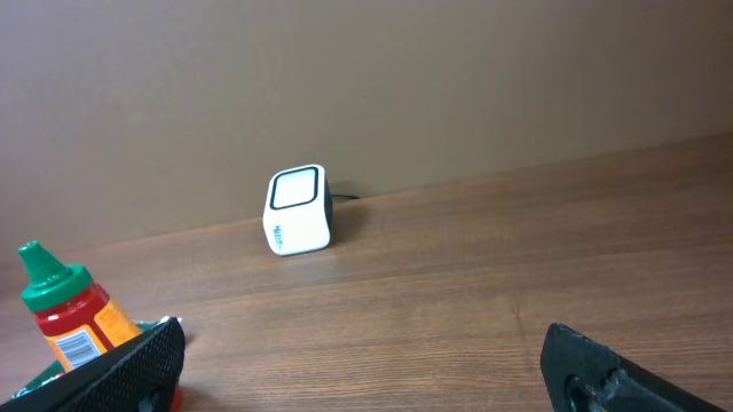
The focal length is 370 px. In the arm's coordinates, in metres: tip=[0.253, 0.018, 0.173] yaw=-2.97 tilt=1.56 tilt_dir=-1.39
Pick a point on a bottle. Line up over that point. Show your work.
Bottle: at (85, 325)
Where the gripper would land: below the image
Error right in the image ≈ -0.222 m
Error up in the image ≈ 0.129 m
Image right, in the arm's axes = (cos(yaw), sin(yaw)) = (cos(-2.97), sin(-2.97)) = (-0.985, -0.171)
Image up, in the arm's axes = (-sin(yaw), cos(yaw)) = (0.171, -0.985)
Move = error right · image right + error up · image up = -0.222 · (-0.985, -0.171) + 0.129 · (0.171, -0.985) = (0.241, -0.089) m
Goal = tip + move = (0.253, 0.018) + (0.241, -0.089) = (0.494, -0.071) m
Length of the move = √(0.241² + (-0.089)²) = 0.257 m
Lined up already (within 0.02 m)? 0.257 ≥ 0.02, so no
